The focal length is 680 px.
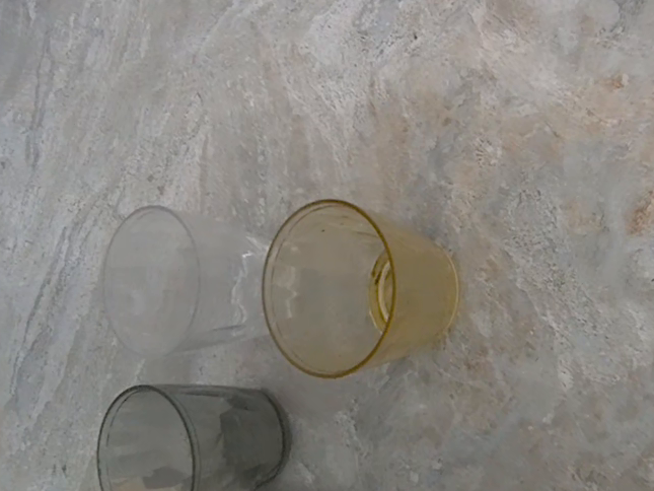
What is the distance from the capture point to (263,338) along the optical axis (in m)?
0.454

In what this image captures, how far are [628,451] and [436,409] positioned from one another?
108 mm

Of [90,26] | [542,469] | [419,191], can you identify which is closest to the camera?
[542,469]

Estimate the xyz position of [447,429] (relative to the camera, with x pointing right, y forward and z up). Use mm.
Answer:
(65, 360, -93)

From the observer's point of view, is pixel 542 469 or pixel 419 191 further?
pixel 419 191

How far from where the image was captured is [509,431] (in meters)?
0.336

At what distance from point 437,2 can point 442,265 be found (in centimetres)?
14.2

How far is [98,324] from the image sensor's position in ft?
1.826

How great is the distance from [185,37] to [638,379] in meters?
0.375

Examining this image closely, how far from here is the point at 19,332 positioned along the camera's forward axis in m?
0.616

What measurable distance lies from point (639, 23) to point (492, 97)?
84mm

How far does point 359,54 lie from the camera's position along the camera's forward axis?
0.419m

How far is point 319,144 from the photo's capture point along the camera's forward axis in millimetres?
434

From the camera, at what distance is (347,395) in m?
0.407

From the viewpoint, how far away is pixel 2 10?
66.0cm

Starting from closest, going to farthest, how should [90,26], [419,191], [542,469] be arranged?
[542,469] → [419,191] → [90,26]

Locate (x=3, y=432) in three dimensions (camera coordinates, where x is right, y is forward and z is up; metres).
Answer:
(-0.243, 0.621, -0.141)

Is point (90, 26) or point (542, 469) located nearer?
point (542, 469)

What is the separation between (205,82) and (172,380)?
18.8 cm

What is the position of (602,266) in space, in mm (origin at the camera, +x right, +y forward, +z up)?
(133, 311, -9)

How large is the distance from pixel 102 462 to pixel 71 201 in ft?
0.757

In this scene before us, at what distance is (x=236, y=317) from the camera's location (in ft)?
1.527
